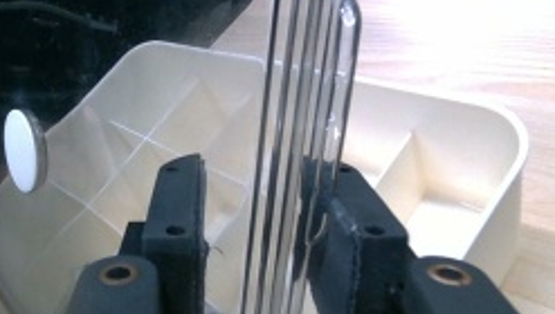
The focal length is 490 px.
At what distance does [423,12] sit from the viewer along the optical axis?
15.28 inches

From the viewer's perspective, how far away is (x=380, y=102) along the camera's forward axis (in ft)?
0.818

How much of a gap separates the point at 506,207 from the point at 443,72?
0.541 feet

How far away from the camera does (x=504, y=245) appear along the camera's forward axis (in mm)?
215

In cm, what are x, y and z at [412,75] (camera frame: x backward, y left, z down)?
(-35.2, -9.1, -5.6)

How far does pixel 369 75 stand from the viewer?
0.370 meters

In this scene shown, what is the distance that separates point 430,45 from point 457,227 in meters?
0.154

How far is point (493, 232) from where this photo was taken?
19.4 centimetres

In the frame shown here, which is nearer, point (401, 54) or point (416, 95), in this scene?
point (416, 95)

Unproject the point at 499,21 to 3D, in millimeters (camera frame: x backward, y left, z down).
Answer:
(-351, -147, -91)

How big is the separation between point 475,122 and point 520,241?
2.81 inches

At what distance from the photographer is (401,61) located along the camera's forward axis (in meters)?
0.365

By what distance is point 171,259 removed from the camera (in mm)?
72

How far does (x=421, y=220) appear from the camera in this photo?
272 mm

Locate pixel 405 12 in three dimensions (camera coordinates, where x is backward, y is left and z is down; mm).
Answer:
(-397, -97, -113)

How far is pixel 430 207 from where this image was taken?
275mm

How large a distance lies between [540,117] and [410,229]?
0.324 feet

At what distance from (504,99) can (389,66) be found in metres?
0.085

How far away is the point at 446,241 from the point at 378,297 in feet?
0.639
